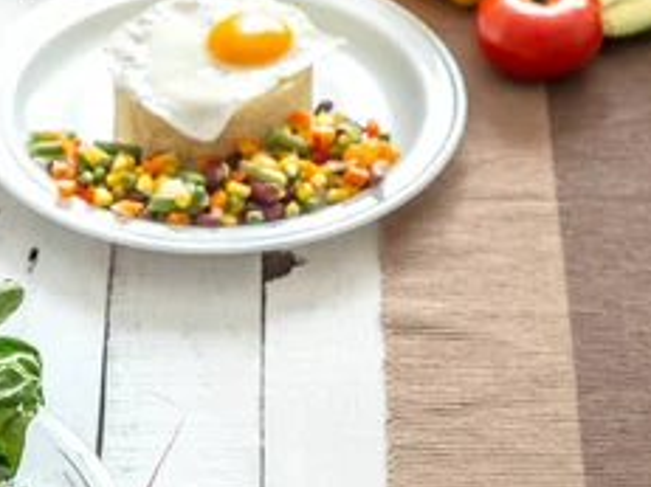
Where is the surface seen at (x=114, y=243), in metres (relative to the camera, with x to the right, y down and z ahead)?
(-0.26, 0.00, 2.46)

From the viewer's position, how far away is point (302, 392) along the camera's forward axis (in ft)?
7.47

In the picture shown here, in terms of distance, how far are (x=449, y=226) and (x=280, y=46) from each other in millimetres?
318

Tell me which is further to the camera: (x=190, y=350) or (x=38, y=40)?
(x=38, y=40)

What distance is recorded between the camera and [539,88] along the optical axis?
277cm

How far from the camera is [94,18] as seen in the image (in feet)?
9.21

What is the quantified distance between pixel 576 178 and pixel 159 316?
60cm

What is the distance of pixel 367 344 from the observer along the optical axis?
235 cm

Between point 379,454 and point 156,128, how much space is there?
0.59m

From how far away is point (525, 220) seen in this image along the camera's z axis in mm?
2543

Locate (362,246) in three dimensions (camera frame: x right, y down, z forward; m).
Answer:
(0.05, 0.00, 2.50)

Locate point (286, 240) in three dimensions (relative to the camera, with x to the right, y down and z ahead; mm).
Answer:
(-47, -3, 2415)

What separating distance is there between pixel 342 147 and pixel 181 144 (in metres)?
0.21

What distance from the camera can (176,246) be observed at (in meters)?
2.38

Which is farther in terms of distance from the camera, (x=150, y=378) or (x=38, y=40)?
(x=38, y=40)

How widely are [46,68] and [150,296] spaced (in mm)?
482

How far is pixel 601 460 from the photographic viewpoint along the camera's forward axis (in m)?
2.20

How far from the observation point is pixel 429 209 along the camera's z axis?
2563mm

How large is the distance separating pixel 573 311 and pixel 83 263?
59cm

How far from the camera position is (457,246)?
2.50m
